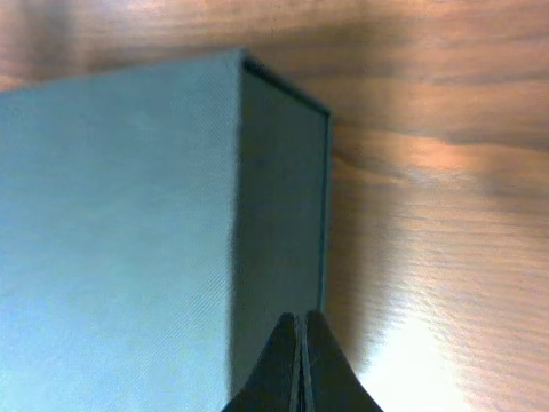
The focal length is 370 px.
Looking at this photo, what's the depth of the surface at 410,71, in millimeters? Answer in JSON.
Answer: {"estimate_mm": 169}
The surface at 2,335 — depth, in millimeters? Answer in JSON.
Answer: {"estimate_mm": 176}
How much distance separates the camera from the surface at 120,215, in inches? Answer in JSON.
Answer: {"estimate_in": 5.5}
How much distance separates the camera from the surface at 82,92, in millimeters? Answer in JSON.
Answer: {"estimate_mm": 152}
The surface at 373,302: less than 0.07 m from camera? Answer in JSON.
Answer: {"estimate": false}
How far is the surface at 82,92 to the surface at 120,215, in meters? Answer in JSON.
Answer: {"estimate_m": 0.054}
